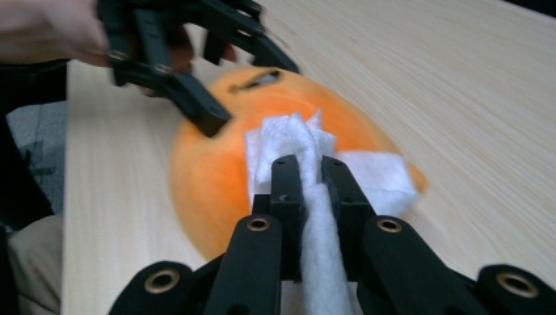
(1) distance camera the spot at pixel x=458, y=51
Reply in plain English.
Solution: 336 millimeters, roughly.
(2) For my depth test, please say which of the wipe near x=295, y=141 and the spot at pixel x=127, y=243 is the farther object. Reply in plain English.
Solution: Looks like the spot at pixel x=127, y=243.
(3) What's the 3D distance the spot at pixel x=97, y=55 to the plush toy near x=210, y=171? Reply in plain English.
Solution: The distance is about 167 millimeters.
